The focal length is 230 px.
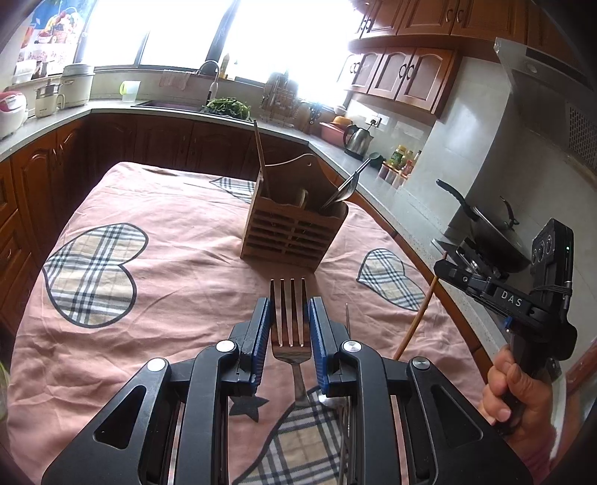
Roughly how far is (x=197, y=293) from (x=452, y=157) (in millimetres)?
1071

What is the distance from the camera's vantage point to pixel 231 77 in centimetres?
143.0

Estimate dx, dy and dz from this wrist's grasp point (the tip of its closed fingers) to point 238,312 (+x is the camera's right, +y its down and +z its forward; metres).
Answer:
(-0.065, 0.055, 0.163)

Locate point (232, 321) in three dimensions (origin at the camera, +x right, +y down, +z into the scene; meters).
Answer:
(-0.071, 0.099, 0.279)

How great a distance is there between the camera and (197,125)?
112.0 cm

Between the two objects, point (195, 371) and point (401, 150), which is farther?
point (401, 150)

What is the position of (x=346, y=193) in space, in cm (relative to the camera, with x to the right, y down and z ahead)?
(10.1, -8.8, 37.8)

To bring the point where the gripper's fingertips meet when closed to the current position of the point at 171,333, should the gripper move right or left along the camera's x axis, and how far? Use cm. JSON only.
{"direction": "left", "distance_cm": 13.4}

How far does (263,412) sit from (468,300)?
1.753ft

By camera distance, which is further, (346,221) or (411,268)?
(346,221)

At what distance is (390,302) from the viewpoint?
42.1 cm

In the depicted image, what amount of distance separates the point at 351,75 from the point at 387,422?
1968 millimetres

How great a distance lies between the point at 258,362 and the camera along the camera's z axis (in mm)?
75

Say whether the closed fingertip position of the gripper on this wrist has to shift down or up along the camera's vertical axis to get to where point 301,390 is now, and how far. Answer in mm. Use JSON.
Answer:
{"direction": "down", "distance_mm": 136}

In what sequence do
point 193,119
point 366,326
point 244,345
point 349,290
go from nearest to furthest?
point 244,345
point 366,326
point 349,290
point 193,119

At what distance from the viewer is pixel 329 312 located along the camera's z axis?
352 mm

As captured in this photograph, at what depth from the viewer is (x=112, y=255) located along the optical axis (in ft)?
0.898

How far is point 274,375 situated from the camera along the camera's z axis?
0.781ft

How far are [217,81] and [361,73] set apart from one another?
1079 millimetres

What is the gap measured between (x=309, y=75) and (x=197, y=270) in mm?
2098

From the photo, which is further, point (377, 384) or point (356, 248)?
point (356, 248)

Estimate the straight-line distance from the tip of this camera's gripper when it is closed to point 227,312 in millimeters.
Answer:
183

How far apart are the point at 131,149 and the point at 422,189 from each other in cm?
161.1

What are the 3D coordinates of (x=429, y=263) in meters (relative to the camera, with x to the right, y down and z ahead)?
(0.400, 0.054, 0.559)

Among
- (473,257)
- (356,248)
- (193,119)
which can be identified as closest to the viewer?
(356,248)

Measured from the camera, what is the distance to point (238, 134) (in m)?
1.229

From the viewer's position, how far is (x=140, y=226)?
0.346 metres
